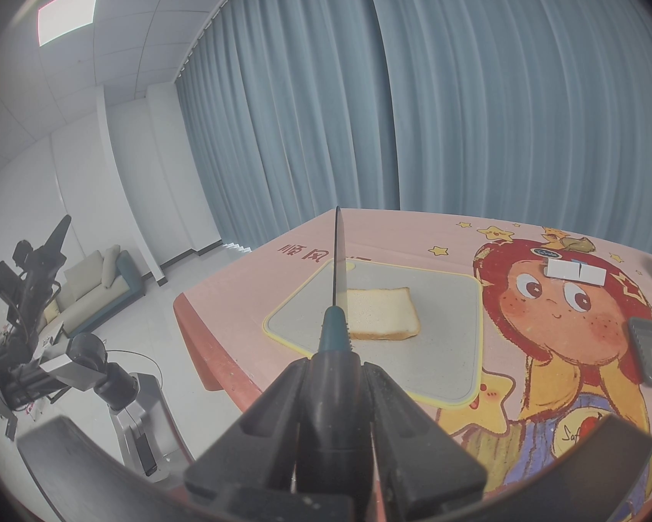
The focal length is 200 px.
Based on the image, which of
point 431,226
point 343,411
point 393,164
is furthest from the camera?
point 393,164

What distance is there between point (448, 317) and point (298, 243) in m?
0.378

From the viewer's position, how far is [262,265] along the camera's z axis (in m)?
0.425

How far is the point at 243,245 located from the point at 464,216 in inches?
108.10

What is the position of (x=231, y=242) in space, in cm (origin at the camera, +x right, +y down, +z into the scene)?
(-148.3, -28.5, 297.8)

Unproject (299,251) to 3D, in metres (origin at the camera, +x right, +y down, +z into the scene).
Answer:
(-0.059, -0.022, 0.449)

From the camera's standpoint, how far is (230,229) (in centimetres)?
277.2

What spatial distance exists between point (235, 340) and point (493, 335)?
311mm

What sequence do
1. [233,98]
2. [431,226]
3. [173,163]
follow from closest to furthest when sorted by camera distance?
[431,226]
[233,98]
[173,163]

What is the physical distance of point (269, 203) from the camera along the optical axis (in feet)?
6.118

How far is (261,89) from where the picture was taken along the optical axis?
4.048 ft

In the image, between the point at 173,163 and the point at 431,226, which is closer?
the point at 431,226

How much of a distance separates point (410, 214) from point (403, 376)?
0.471m

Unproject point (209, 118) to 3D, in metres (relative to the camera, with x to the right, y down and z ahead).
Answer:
(-1.371, -1.648, 1.839)

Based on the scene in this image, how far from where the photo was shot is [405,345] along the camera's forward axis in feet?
0.611

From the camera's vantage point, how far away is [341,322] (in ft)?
0.269

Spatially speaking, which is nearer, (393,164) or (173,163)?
(393,164)

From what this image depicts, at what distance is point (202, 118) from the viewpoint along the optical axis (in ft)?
6.331

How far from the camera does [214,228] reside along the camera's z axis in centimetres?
311.4

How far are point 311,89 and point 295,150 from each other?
17.78 inches

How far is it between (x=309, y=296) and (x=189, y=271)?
302.5cm

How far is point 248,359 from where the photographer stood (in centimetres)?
21.2

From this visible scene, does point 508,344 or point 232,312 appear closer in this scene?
point 508,344
